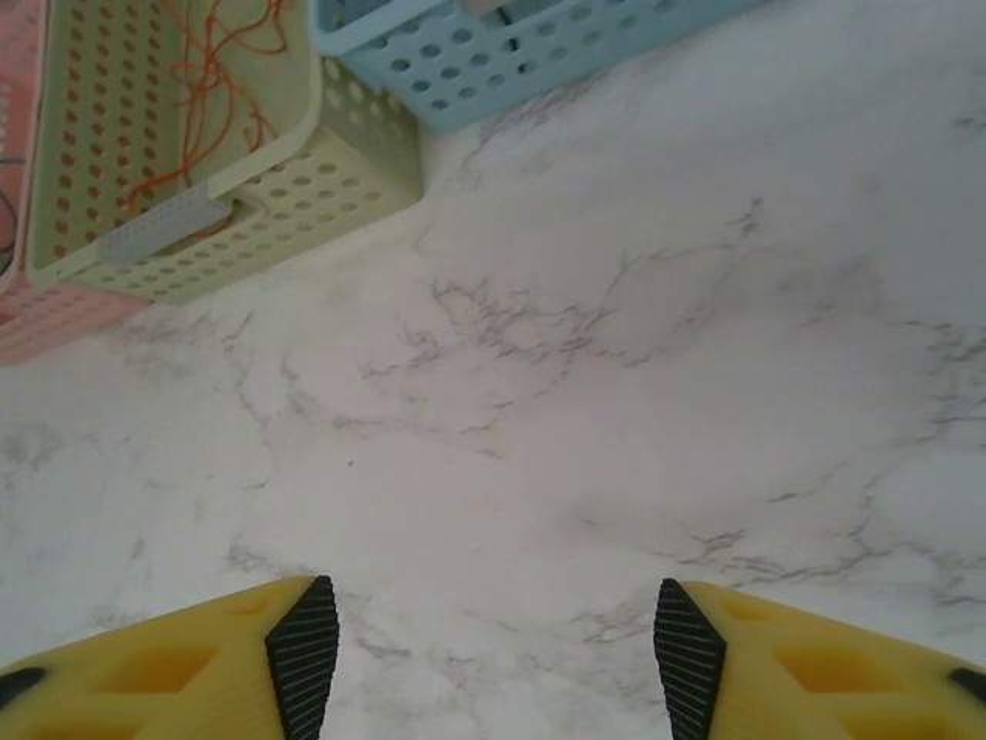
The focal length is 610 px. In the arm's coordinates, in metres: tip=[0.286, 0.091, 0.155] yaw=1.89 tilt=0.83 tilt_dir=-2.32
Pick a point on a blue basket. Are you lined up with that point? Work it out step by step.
Blue basket: at (456, 65)
Going straight down, the gripper lands at: (687, 563)
Error right in the image ≈ -0.068 m
Error up in the image ≈ 0.197 m
Image right, in the arm's axes = (cos(yaw), sin(yaw)) = (cos(1.89), sin(1.89)) = (-0.314, 0.949)
Image up, in the arm's axes = (-sin(yaw), cos(yaw)) = (-0.949, -0.314)
Move = error right × image right + error up × image up = -0.068 × (-0.314, 0.949) + 0.197 × (-0.949, -0.314) = (-0.166, -0.126) m
New position = tip + move = (0.286, 0.091) + (-0.166, -0.126) = (0.120, -0.035) m
Length of the move = √((-0.166)² + (-0.126)²) = 0.208 m
Lined up (within 0.02 m)? 0.208 ≥ 0.02, so no
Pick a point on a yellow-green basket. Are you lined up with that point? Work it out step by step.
Yellow-green basket: at (336, 170)
Going straight down, the gripper lands at: (687, 563)
Error right in the image ≈ -0.126 m
Error up in the image ≈ 0.164 m
Image right, in the arm's axes = (cos(yaw), sin(yaw)) = (cos(1.89), sin(1.89)) = (-0.314, 0.949)
Image up, in the arm's axes = (-sin(yaw), cos(yaw)) = (-0.949, -0.314)
Move = error right × image right + error up × image up = -0.126 × (-0.314, 0.949) + 0.164 × (-0.949, -0.314) = (-0.116, -0.171) m
New position = tip + move = (0.286, 0.091) + (-0.116, -0.171) = (0.170, -0.080) m
Length of the move = √((-0.116)² + (-0.171)²) = 0.207 m
Lined up (within 0.02 m)? 0.207 ≥ 0.02, so no
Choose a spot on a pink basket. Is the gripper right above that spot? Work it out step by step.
Pink basket: at (42, 319)
Going straight down, the gripper lands at: (687, 563)
Error right in the image ≈ -0.385 m
Error up in the image ≈ 0.141 m
Image right, in the arm's axes = (cos(yaw), sin(yaw)) = (cos(1.89), sin(1.89)) = (-0.314, 0.949)
Image up, in the arm's axes = (-sin(yaw), cos(yaw)) = (-0.949, -0.314)
Move = error right × image right + error up × image up = -0.385 × (-0.314, 0.949) + 0.141 × (-0.949, -0.314) = (-0.013, -0.410) m
New position = tip + move = (0.286, 0.091) + (-0.013, -0.410) = (0.273, -0.319) m
Length of the move = √((-0.013)² + (-0.410)²) = 0.410 m
Lined up (within 0.02 m)? 0.410 ≥ 0.02, so no
